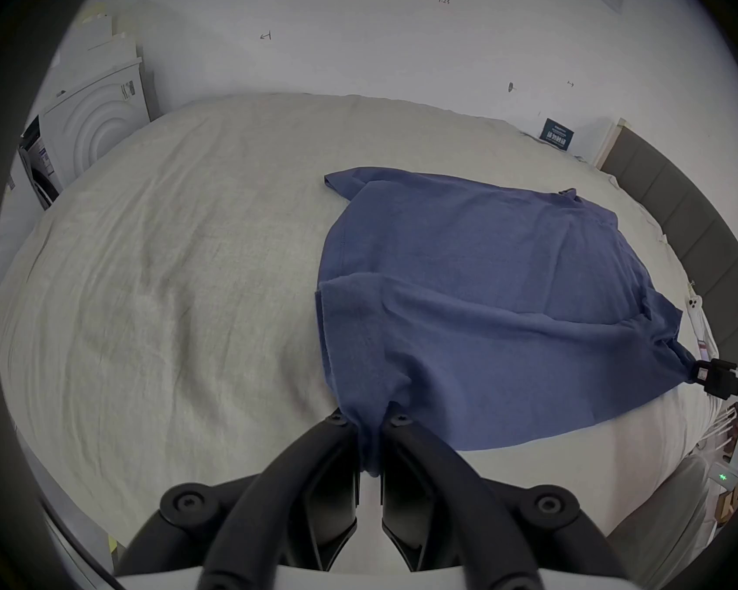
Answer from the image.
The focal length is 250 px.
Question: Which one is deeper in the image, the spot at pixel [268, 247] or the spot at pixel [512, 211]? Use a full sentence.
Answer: Measured from the camera, the farther of the spot at pixel [512, 211] and the spot at pixel [268, 247] is the spot at pixel [512, 211].

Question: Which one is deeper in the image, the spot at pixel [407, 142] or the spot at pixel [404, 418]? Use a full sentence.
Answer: Measured from the camera, the farther of the spot at pixel [404, 418] and the spot at pixel [407, 142] is the spot at pixel [407, 142].

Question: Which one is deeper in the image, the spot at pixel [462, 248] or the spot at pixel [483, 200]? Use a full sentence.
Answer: Measured from the camera, the farther of the spot at pixel [483, 200] and the spot at pixel [462, 248] is the spot at pixel [483, 200].

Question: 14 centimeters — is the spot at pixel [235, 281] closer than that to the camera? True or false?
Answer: false

